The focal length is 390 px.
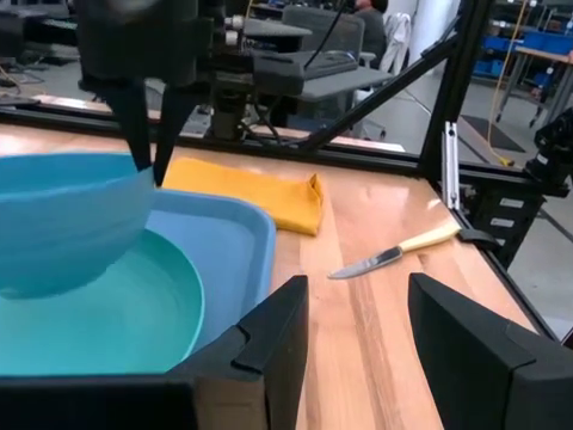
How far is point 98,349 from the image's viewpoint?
287 mm

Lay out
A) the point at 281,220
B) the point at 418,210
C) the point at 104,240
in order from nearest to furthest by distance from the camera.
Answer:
the point at 104,240 < the point at 281,220 < the point at 418,210

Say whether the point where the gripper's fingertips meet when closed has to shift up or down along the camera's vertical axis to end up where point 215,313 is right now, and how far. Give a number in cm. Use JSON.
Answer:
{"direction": "down", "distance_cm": 6.3}

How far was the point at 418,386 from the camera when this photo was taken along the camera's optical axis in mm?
285

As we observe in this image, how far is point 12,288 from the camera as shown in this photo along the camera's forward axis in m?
0.238

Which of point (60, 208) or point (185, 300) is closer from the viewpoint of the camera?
point (60, 208)

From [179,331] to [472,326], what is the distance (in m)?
0.262

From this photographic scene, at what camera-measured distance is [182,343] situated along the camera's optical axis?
11.01 inches

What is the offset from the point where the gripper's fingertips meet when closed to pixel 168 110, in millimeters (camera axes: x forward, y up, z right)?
(151, 88, -95)

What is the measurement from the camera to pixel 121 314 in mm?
318

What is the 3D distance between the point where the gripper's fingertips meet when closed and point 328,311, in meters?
0.251

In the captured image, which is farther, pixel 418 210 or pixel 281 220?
pixel 418 210

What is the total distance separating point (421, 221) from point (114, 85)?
0.421m

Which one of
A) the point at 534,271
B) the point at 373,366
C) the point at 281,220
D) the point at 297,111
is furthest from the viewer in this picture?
the point at 534,271

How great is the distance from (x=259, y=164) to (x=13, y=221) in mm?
436

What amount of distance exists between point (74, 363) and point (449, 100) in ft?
1.978

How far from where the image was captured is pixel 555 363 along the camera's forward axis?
2.15 inches

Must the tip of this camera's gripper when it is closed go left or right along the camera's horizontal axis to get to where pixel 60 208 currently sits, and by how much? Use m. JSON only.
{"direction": "left", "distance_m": 0.143}

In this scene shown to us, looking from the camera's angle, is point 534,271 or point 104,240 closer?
point 104,240

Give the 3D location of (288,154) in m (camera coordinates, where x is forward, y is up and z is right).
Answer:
(0.655, 0.102, 0.004)

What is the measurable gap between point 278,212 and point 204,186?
112 millimetres

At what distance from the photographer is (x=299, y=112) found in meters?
0.890

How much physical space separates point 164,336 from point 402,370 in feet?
0.615

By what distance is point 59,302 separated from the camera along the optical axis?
32.1 cm

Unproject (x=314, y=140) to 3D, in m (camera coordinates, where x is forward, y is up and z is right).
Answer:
(0.656, 0.127, 0.049)

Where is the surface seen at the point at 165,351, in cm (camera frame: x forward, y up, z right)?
(28.4, -9.8, -8.6)

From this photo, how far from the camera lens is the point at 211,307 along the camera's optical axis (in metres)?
0.337
